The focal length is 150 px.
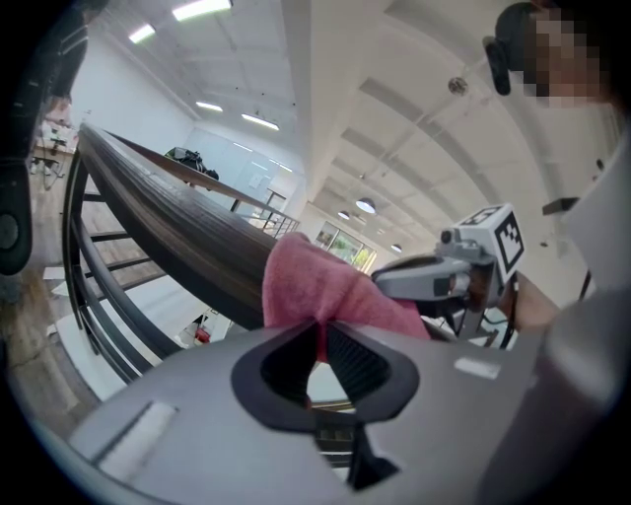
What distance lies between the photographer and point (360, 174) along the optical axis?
4582 mm

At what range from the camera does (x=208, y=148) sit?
12.748 feet

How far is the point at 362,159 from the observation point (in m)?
3.855

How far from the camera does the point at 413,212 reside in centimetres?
483.7

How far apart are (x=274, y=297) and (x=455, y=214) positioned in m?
5.526

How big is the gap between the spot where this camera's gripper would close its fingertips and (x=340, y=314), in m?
0.010

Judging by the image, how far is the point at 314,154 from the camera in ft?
7.794

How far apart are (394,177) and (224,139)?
18.425 feet

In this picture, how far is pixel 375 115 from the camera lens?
2325mm

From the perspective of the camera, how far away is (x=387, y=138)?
2.740 meters

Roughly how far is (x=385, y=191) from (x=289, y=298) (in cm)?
555.0

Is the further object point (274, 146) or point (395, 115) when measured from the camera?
point (274, 146)

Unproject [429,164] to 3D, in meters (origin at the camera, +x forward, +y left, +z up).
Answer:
(2.681, -2.537, 1.845)

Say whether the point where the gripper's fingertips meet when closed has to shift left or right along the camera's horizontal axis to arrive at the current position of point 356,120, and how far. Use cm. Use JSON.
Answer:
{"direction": "right", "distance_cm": 85.9}

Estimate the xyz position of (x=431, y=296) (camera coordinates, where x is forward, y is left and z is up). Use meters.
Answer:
(0.138, -0.126, -0.057)

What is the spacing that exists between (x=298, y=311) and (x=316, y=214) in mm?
7247

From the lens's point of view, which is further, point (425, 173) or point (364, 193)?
point (364, 193)

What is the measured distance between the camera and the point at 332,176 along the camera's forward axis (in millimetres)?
5640

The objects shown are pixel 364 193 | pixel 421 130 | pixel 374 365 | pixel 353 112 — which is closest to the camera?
pixel 374 365

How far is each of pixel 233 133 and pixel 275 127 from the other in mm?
2218

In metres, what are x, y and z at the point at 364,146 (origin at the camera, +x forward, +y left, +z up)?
(3.250, -1.167, 2.473)

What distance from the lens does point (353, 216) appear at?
678.4 cm

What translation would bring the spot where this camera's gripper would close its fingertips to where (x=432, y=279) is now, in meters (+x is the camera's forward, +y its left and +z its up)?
(0.027, -0.116, 0.016)

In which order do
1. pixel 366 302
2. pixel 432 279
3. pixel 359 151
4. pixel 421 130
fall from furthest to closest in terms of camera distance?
1. pixel 359 151
2. pixel 421 130
3. pixel 432 279
4. pixel 366 302

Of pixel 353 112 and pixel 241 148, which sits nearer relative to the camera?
pixel 353 112

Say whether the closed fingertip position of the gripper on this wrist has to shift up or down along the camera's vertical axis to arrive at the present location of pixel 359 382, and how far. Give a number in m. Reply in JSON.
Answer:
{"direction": "down", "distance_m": 0.024}

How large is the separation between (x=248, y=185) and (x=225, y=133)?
2.264 metres
